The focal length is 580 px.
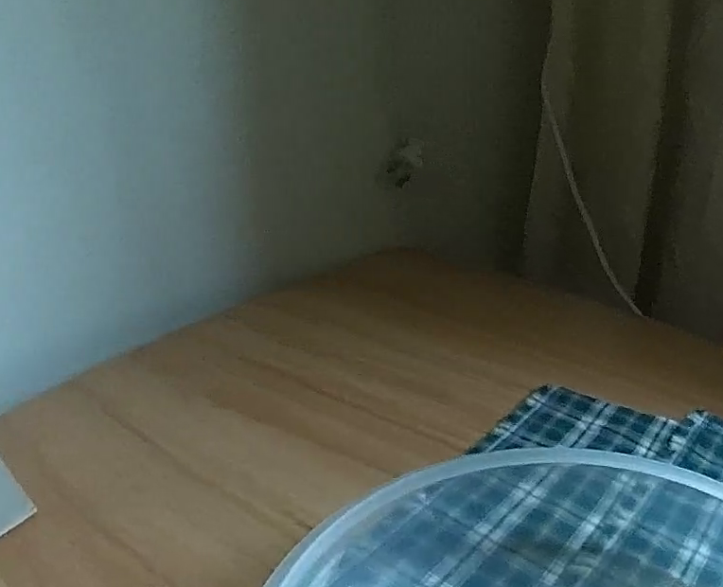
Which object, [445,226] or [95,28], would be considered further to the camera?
[445,226]

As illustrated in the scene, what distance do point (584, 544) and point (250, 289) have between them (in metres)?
0.351

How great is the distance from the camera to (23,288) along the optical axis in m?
0.348

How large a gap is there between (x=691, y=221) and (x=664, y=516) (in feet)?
1.561

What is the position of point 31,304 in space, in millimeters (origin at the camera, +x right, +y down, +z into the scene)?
(-226, -4, 355)

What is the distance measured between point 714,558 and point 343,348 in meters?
0.262

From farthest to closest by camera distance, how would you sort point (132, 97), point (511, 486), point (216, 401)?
1. point (132, 97)
2. point (216, 401)
3. point (511, 486)

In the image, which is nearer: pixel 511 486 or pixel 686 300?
pixel 511 486

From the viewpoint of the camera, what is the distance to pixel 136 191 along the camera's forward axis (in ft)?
1.303

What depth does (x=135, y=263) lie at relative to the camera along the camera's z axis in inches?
16.05

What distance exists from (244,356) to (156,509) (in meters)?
0.154

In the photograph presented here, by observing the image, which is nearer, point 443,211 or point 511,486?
point 511,486

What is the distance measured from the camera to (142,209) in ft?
1.322

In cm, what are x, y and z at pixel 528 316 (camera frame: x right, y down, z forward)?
(13.0, 1.6, 44.3)

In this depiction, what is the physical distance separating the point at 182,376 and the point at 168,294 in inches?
3.86

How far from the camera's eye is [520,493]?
0.767ft

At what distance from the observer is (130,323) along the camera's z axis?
1.348 ft

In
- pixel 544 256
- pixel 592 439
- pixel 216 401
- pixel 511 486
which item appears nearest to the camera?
pixel 511 486

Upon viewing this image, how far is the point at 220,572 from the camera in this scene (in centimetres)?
20.3

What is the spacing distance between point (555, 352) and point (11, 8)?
43.8 centimetres

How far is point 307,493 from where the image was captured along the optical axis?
0.819 feet

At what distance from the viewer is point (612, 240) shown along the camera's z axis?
2.063 ft

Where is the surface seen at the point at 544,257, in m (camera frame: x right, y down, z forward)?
(0.217, -0.048, 0.676)
